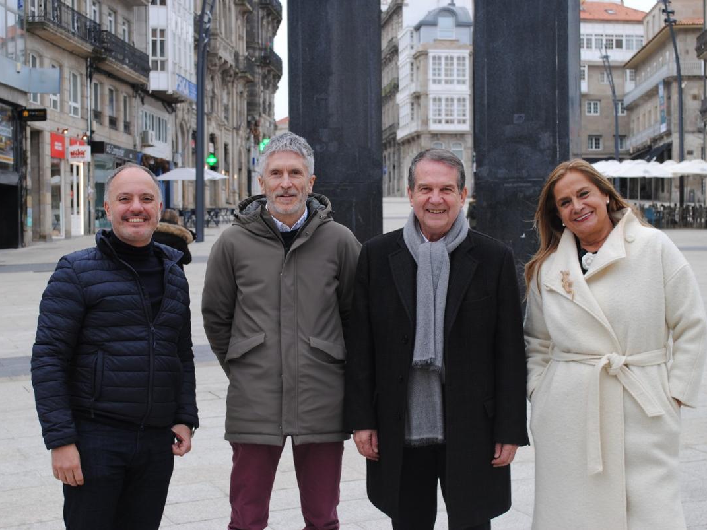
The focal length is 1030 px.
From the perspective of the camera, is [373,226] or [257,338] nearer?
[257,338]

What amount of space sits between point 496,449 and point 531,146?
14.0 feet

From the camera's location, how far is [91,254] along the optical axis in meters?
3.58

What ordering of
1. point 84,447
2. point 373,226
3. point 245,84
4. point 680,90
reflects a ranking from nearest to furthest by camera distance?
point 84,447 < point 373,226 < point 680,90 < point 245,84

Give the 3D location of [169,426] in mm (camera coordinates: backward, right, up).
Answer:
(-3652, -652, -575)

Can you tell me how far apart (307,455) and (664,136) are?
72906 millimetres

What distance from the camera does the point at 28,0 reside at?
101ft

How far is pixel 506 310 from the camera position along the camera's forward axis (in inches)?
147

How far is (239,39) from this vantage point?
6560cm

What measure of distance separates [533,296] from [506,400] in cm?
41

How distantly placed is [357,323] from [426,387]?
0.35 meters

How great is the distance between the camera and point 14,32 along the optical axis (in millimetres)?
27833

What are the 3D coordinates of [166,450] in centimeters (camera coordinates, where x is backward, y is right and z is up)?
(-364, -66, -66)

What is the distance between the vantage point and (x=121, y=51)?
38.3 m

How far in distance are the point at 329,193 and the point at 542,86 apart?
1750 millimetres

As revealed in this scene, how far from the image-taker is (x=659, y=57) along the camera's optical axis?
73.5 metres

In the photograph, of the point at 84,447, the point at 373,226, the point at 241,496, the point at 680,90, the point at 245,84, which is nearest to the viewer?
the point at 84,447

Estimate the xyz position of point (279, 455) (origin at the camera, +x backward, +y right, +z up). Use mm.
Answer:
(-4112, -296, -764)

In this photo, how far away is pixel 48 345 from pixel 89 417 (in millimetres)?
289

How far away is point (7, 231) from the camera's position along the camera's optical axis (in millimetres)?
28878

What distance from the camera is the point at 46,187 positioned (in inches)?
1264

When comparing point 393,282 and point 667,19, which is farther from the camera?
point 667,19

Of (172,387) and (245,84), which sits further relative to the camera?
(245,84)
